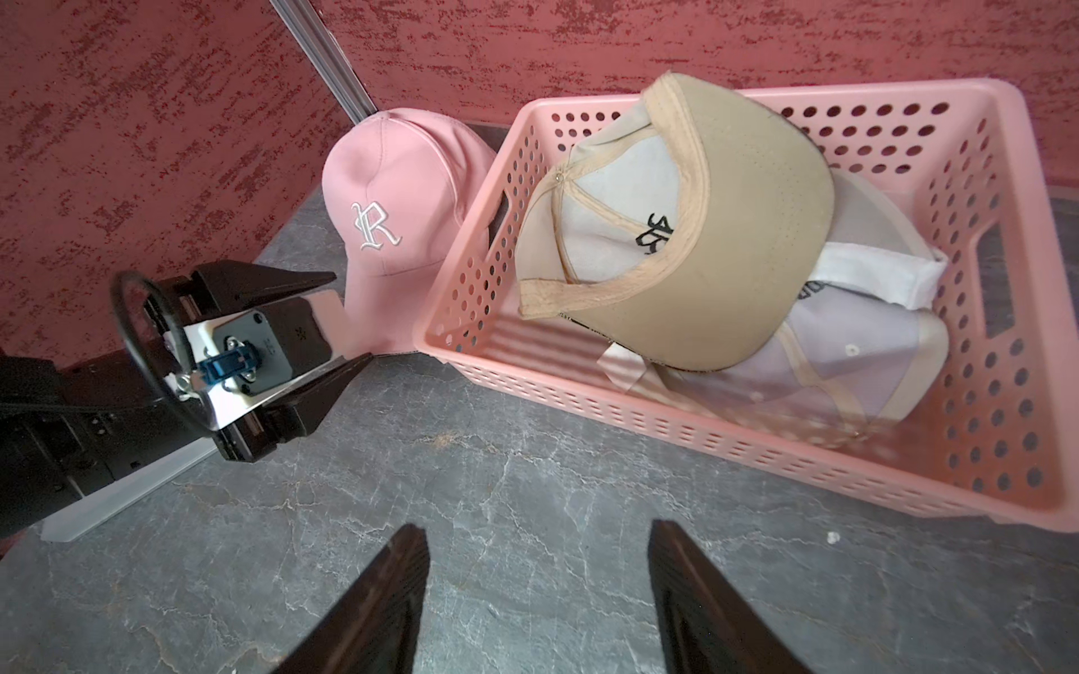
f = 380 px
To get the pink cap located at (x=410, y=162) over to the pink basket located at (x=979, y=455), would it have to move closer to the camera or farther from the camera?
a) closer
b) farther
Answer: a) closer
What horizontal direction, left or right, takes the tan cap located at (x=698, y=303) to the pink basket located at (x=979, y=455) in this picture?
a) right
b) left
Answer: a) right
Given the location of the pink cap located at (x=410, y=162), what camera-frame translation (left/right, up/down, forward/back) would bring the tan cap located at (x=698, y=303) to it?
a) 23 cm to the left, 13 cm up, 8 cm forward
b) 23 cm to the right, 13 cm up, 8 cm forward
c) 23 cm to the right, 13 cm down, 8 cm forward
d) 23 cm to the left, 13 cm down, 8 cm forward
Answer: a) 23 cm to the left, 13 cm up, 8 cm forward
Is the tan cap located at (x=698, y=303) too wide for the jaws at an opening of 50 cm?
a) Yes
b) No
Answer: b) No
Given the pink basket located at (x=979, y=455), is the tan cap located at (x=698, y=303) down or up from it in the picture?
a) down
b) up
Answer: b) up
